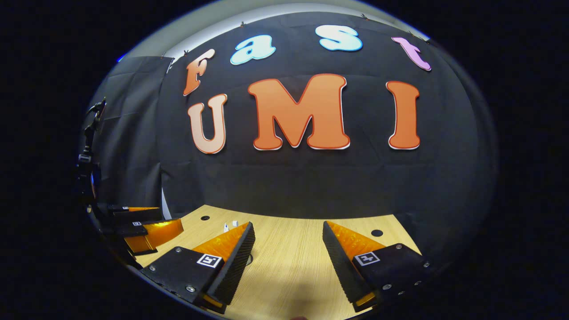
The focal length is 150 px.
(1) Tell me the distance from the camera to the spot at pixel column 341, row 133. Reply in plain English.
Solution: I'd say 446 millimetres.
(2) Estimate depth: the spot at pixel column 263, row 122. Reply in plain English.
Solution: Roughly 509 millimetres from the viewpoint.
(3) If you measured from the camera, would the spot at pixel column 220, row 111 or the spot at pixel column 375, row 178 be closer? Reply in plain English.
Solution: Should be the spot at pixel column 375, row 178.
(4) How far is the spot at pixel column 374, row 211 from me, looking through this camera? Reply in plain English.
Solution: Maybe 509 millimetres.
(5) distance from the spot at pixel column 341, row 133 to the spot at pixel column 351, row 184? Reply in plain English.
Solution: Around 222 millimetres, point to point.
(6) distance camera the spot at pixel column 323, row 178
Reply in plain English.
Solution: I'd estimate 520 millimetres.
